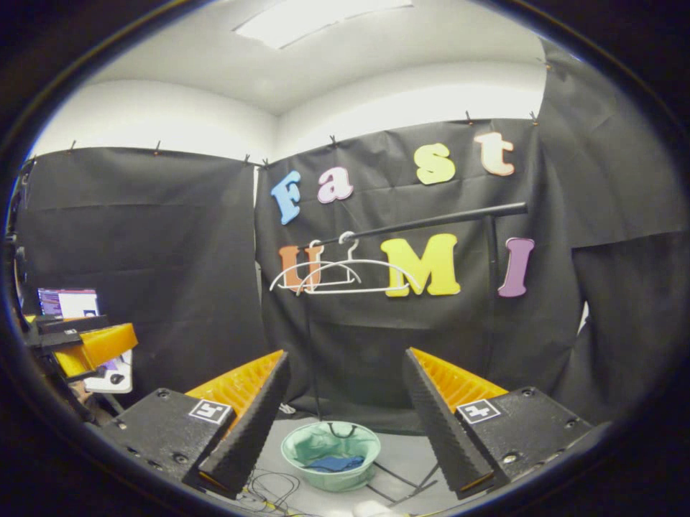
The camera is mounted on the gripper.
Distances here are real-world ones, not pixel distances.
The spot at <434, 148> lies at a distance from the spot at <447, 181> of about 225 mm.
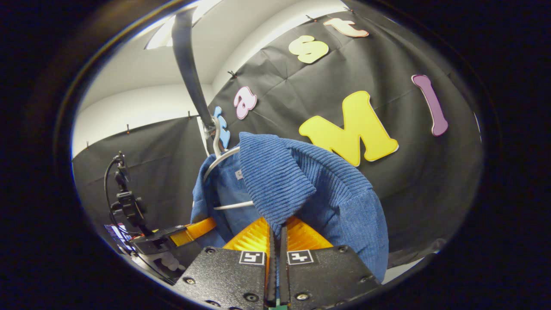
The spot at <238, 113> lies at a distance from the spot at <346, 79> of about 706 mm.
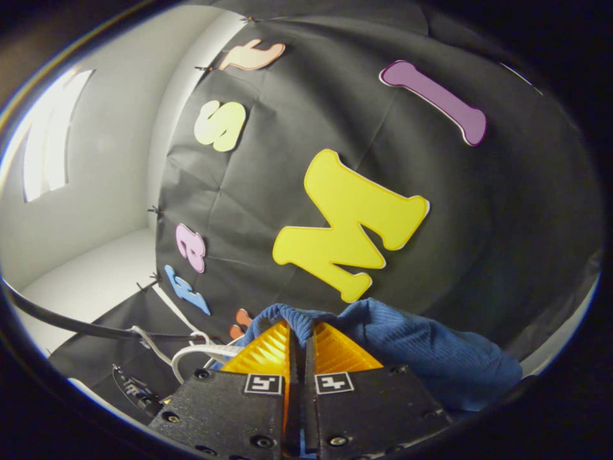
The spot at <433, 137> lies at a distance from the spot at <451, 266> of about 320 mm.
